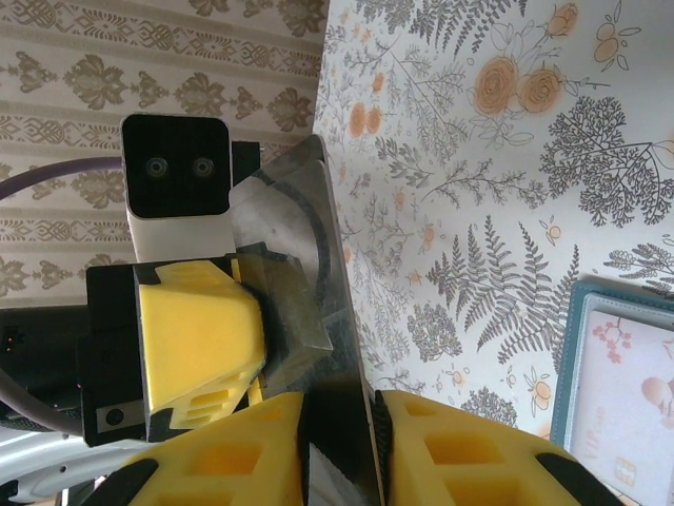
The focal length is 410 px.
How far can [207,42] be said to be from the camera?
57.3 centimetres

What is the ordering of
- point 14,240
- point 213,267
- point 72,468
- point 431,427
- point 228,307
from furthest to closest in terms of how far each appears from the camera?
point 14,240
point 72,468
point 213,267
point 228,307
point 431,427

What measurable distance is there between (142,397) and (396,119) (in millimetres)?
340

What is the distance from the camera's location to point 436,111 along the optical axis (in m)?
0.352

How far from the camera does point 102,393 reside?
155mm

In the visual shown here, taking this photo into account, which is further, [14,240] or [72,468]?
[14,240]

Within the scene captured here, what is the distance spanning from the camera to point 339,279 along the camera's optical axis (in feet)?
0.250

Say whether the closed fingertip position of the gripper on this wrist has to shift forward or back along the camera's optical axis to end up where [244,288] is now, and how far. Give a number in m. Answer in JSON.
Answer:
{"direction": "forward", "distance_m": 0.019}

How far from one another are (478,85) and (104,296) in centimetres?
28.3

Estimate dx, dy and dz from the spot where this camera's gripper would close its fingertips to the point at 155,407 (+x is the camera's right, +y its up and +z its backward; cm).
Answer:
(-4.7, -0.2, -0.7)

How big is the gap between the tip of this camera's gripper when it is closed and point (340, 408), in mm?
13

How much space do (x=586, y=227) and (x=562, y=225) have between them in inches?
0.57

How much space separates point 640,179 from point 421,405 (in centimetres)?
19.6

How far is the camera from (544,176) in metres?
0.256

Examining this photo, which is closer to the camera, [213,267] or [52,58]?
[213,267]

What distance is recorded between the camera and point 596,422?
21.4cm

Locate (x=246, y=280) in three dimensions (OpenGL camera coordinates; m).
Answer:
(-0.025, -0.008, -0.111)

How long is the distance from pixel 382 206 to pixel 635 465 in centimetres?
29.9

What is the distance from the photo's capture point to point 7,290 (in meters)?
0.597

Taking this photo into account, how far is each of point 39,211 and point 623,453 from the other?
69.5 cm

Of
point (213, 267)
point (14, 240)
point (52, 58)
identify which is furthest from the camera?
point (14, 240)

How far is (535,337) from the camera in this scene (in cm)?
26.3

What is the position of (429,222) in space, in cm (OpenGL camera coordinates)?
(7.8, 2.6, -36.3)

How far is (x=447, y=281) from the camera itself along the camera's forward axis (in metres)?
0.341

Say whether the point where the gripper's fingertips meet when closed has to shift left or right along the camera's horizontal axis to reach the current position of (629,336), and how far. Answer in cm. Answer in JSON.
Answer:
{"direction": "right", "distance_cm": 13.9}

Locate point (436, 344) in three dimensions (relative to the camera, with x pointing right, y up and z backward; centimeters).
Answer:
(8.3, -7.9, -35.5)
